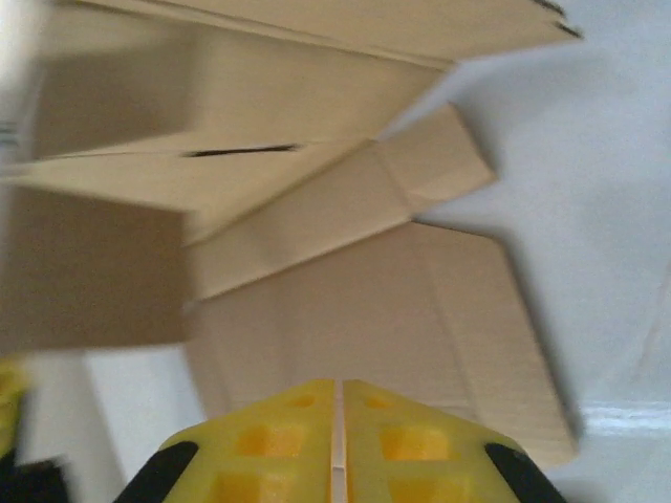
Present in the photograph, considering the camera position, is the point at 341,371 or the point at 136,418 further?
the point at 136,418

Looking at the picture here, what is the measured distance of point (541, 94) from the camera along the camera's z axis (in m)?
0.179

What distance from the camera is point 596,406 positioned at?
0.191 metres

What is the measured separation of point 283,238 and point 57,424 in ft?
2.172

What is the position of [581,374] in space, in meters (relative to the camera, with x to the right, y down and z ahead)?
(0.117, 0.058, 0.193)

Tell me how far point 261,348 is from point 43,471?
0.171 metres

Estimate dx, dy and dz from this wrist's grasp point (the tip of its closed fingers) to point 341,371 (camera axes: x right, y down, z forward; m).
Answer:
(0.004, 0.053, 0.203)

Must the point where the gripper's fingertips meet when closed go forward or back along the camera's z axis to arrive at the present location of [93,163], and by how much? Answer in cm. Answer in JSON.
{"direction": "forward", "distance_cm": 2.8}

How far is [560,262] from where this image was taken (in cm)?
18.9

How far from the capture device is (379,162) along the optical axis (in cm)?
23.9

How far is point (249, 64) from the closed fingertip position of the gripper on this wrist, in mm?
93

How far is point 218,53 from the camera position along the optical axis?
0.106m

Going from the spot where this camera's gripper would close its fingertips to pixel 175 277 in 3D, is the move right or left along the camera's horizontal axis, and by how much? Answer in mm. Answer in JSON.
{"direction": "left", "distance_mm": 55}

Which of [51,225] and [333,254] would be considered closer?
[51,225]

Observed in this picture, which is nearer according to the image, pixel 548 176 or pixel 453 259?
pixel 548 176

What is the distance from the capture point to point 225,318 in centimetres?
38.0

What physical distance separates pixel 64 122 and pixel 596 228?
197 mm

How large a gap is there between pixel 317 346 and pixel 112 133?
22.5cm

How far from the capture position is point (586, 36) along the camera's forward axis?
16.4 cm

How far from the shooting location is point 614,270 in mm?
175

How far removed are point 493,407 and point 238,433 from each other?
19.6cm

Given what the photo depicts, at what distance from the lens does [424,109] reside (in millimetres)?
215

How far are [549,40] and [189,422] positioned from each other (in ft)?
1.634

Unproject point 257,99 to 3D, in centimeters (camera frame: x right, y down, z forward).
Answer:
(-2.5, -5.1, 13.6)

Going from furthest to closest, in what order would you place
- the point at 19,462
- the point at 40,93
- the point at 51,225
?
the point at 19,462 → the point at 51,225 → the point at 40,93

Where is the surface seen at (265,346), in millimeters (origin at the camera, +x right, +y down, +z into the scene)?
(-57, 80, 349)

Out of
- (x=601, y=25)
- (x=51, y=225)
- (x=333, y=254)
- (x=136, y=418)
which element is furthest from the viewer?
(x=136, y=418)
